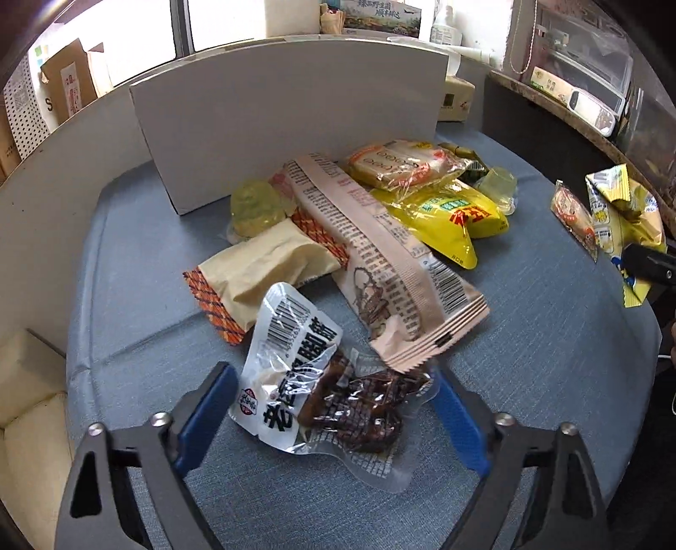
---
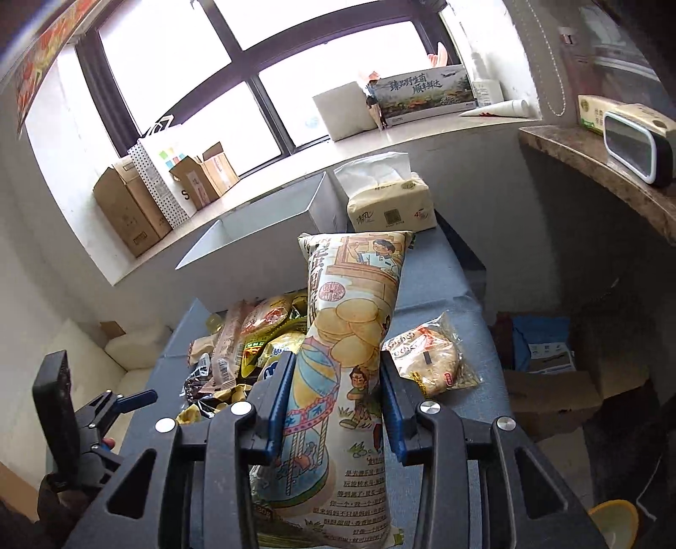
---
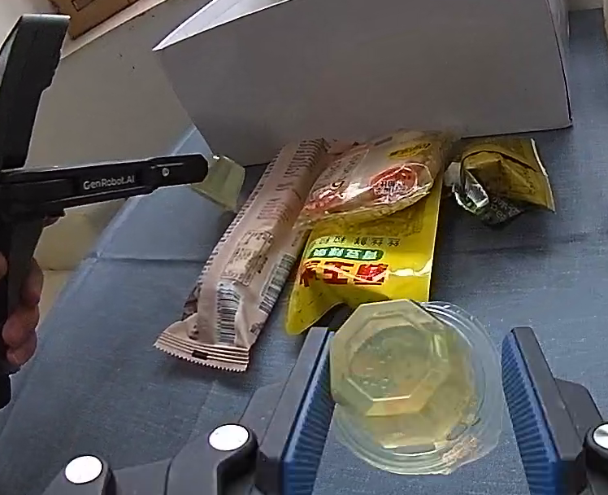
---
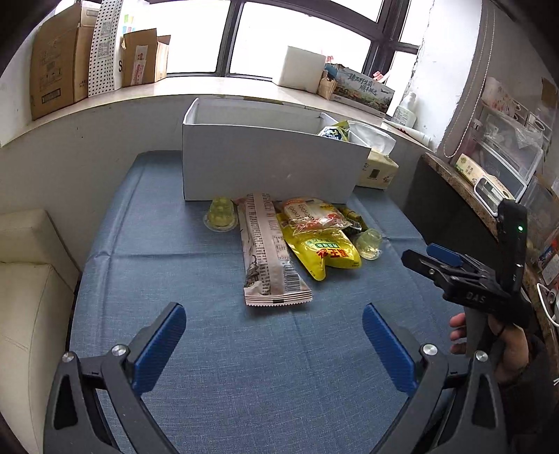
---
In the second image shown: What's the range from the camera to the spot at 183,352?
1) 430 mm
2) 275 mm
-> 1
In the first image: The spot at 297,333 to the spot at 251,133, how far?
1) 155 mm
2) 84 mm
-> 1
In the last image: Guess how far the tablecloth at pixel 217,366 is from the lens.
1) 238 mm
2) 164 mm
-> 2
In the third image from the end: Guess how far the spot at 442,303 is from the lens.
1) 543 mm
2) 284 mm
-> 2
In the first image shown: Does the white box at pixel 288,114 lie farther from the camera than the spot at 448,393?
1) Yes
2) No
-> 1
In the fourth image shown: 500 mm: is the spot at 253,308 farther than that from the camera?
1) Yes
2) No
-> 2
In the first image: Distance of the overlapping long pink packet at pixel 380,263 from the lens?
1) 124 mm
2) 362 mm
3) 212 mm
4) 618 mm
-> 1
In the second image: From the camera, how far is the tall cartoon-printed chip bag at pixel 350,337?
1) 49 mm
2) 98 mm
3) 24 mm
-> 2
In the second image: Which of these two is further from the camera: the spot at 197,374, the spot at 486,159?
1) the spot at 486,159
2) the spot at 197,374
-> 1
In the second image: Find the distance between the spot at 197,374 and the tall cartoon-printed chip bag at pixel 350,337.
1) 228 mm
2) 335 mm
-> 2
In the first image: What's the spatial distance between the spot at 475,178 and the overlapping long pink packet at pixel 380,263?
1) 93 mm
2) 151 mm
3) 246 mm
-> 2
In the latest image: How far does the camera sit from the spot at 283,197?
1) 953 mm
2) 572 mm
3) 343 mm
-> 3
